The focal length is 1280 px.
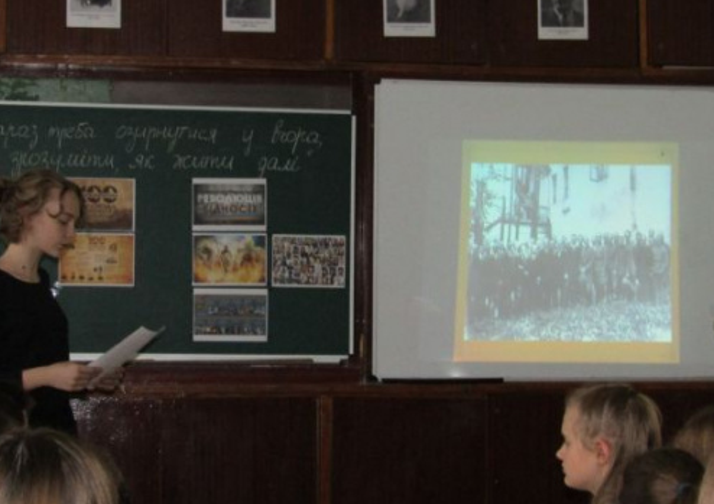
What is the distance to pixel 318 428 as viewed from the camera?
204 inches

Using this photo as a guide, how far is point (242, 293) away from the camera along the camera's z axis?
526cm

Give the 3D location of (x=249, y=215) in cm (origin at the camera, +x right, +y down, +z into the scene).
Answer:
(-44, -15, 528)

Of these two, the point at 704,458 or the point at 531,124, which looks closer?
the point at 704,458

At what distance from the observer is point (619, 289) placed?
5.40m

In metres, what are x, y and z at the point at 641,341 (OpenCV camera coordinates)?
(1.20, 0.38, 5.39)

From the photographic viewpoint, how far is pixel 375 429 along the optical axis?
17.0ft

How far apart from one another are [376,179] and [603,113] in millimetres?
1014

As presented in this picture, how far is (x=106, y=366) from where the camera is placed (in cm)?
363

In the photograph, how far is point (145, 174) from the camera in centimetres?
523

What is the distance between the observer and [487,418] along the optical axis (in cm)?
524

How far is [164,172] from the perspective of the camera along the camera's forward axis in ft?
17.2

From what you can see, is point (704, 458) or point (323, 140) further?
point (323, 140)

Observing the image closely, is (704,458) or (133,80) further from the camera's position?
(133,80)

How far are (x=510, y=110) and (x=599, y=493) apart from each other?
2.82 metres

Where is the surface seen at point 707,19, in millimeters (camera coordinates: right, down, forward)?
(1491, -990, 5446)

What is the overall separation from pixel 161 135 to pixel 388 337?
1235 mm

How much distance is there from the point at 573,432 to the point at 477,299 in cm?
242

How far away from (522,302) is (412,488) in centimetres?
90

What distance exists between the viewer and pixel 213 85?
540 centimetres

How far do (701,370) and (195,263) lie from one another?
2.17 meters
